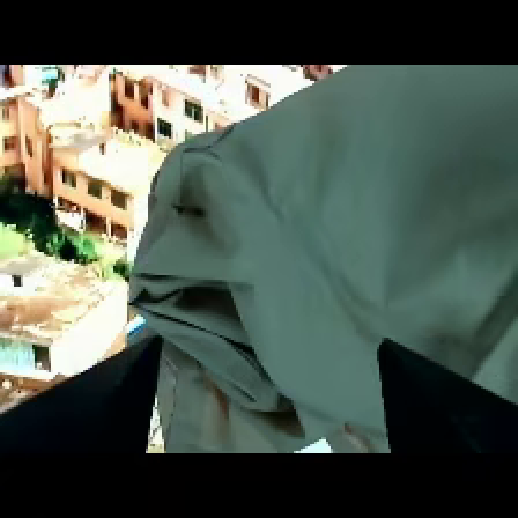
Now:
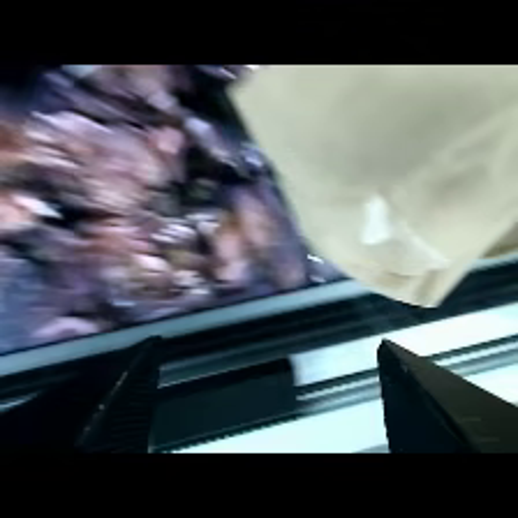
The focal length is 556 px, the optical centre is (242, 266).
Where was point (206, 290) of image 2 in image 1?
out of view
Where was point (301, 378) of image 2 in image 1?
out of view
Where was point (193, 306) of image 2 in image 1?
out of view
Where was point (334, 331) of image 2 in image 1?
out of view
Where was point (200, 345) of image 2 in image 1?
out of view
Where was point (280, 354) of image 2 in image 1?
out of view
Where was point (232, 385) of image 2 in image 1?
out of view
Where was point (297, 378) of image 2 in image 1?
out of view
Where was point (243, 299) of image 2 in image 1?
out of view
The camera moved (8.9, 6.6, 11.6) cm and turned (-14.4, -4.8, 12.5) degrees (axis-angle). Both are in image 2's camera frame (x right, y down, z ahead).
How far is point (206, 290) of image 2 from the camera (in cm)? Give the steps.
Same point in image 1: out of view, so can't triangulate
Depth by eye: about 33.2 cm
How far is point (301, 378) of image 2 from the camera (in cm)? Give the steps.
Same point in image 1: out of view, so can't triangulate
Depth by eye: about 36.6 cm
